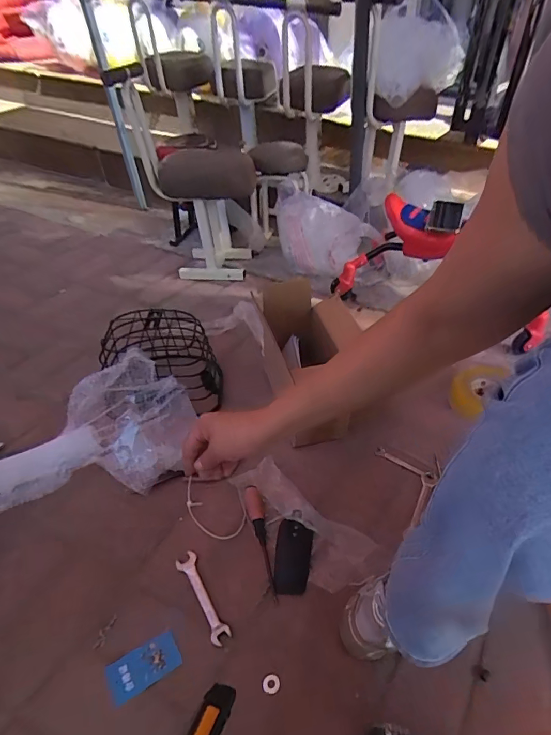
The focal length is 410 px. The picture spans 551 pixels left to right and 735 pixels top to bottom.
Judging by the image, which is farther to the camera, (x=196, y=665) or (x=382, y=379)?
(x=196, y=665)

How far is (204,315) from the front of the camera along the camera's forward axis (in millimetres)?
1263

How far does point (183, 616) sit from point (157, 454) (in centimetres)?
26.8

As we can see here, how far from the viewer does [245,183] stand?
4.515ft

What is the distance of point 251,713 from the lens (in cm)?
44.6

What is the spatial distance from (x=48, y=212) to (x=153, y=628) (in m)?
1.78

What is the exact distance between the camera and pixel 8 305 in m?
1.21

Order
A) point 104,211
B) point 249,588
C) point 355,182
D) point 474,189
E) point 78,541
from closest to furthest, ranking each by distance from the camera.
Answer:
1. point 249,588
2. point 78,541
3. point 474,189
4. point 355,182
5. point 104,211

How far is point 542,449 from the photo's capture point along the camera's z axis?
160 mm

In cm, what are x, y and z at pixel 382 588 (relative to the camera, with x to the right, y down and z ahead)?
(14.7, 30.6, 50.6)

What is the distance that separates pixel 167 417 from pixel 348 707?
0.56 m

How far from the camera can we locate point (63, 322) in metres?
1.21

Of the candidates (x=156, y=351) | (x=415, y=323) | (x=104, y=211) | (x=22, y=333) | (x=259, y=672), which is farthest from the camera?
(x=104, y=211)

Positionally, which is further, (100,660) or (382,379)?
(100,660)

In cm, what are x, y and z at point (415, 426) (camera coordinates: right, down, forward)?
(28.2, 12.3, 78.3)

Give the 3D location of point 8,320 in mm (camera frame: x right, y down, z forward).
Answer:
(-674, -100, 1167)

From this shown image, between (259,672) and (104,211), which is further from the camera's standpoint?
(104,211)

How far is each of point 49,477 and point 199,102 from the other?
1.54 metres

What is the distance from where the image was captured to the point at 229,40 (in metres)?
1.61

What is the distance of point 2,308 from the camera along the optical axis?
1188 millimetres

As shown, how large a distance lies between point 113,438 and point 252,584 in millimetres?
357

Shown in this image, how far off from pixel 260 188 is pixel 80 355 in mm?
765

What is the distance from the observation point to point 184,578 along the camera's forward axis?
59.5cm
